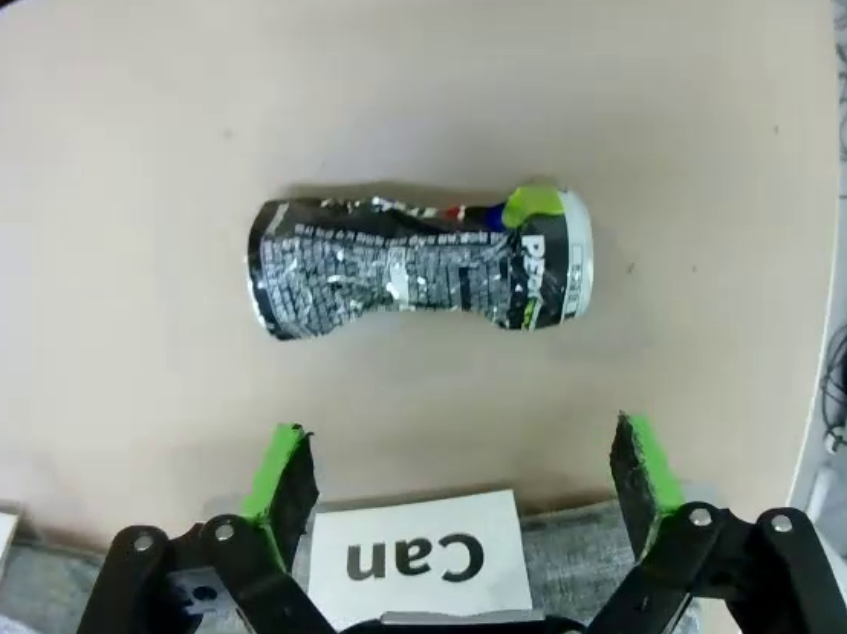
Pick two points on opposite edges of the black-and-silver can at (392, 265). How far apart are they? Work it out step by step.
Actual size ≈ 12.6 cm
Endpoints: (248, 273), (592, 255)
Size in pixels = √((592 - 248)² + (273 - 255)²) = 344 px
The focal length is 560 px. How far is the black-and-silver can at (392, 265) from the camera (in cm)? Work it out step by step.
Depth = focal length × actual size / size in pixels = 560 × 12.6 / 344 = 20.5 cm
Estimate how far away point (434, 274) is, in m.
0.207
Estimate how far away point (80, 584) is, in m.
0.265
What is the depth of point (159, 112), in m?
0.226
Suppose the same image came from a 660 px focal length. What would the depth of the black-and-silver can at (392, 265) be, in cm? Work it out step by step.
Depth = focal length × actual size / size in pixels = 660 × 12.6 / 344 = 24.2 cm
